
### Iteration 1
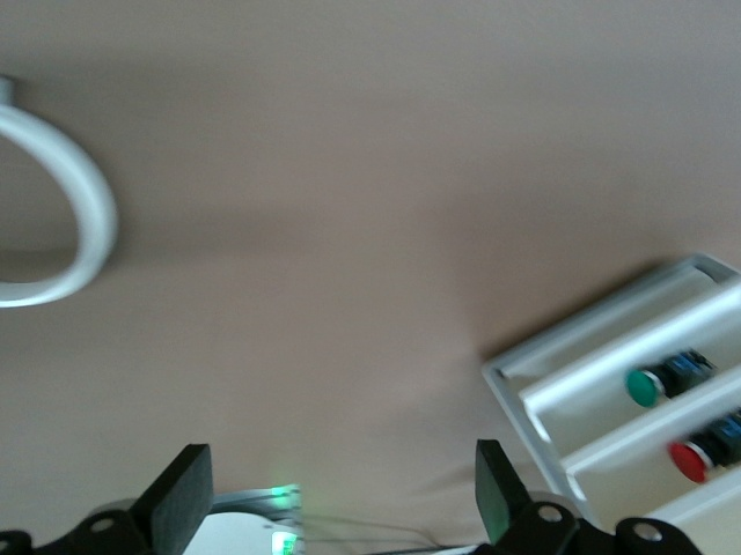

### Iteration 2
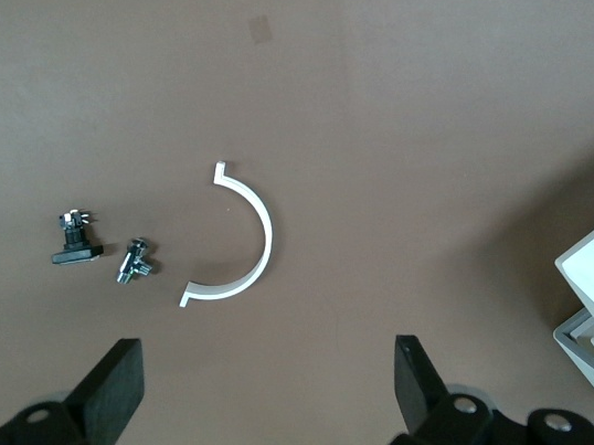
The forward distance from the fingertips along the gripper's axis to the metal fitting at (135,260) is 37 cm.
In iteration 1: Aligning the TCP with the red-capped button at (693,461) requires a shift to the right.
